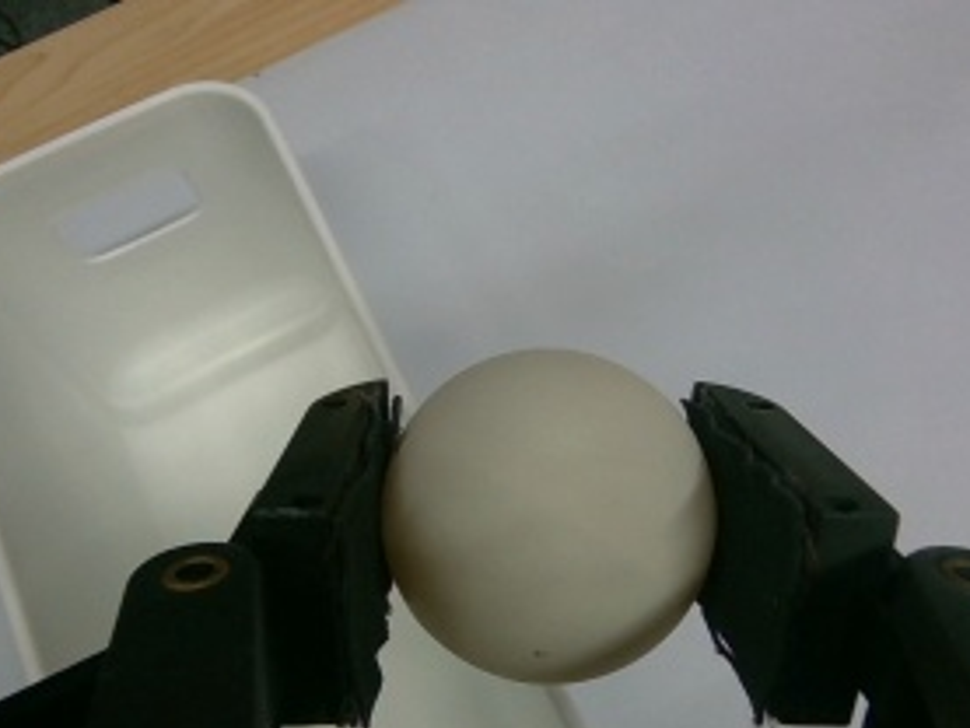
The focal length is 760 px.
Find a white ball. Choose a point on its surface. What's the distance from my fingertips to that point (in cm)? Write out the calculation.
Where the fingertips would meet: at (534, 470), depth ≈ 11.4 cm
White ball: at (548, 498), depth ≈ 8.3 cm
Ahead = object depth − fingertip depth = 8.3 − 11.4 = -3.1 cm
Right of the fingertips ≈ -0.1 cm
Down from the fingertips ≈ 0.1 cm
Distance = √(ahead² + right² + down²) = √((-3.1)² + (-0.1)² + 0.1²) = 3.1 cm
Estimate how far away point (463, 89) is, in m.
0.307
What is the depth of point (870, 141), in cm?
28.5
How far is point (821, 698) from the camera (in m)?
0.077
